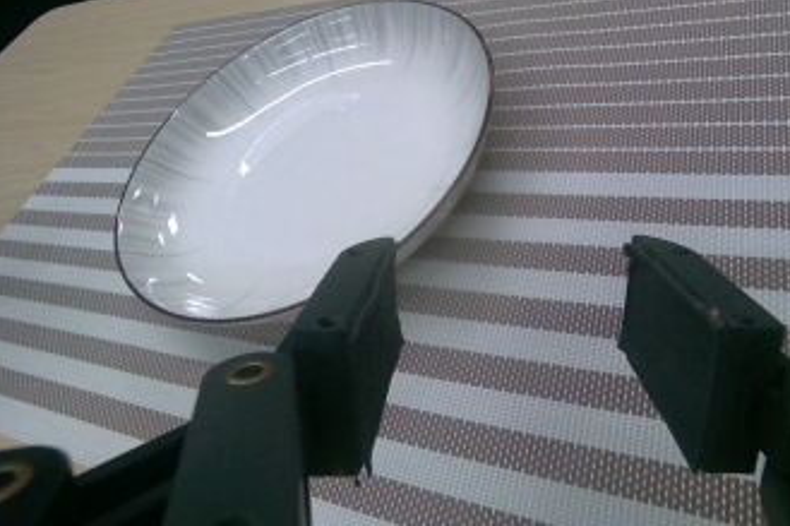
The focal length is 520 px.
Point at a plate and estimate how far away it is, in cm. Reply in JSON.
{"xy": [310, 157], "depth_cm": 26.5}
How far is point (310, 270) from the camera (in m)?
0.223
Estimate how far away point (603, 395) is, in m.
0.160
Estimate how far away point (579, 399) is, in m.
0.161
